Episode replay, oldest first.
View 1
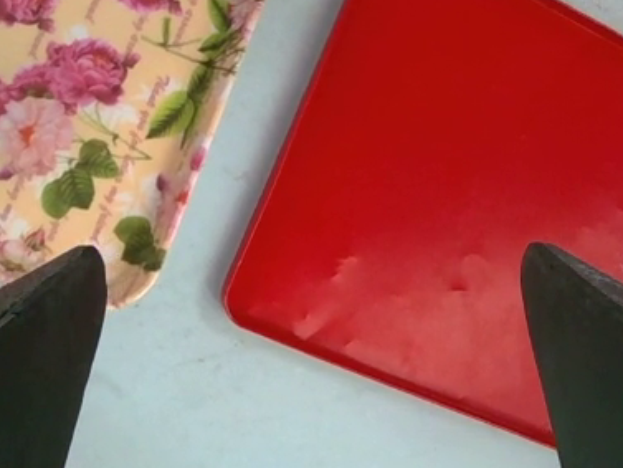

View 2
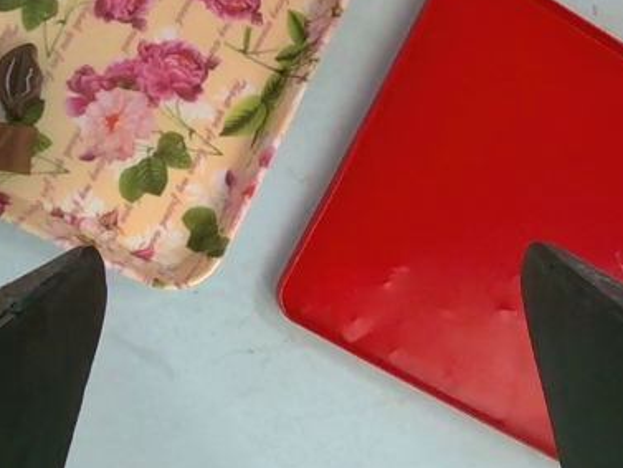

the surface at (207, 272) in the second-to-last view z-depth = 31.3 centimeters.
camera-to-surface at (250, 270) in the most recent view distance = 32.8 centimeters.
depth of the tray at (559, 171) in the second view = 35.3 centimeters.
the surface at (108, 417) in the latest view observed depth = 31.6 centimeters.
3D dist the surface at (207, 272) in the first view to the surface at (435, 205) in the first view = 11.0 centimeters.
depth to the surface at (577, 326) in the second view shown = 11.8 centimeters.
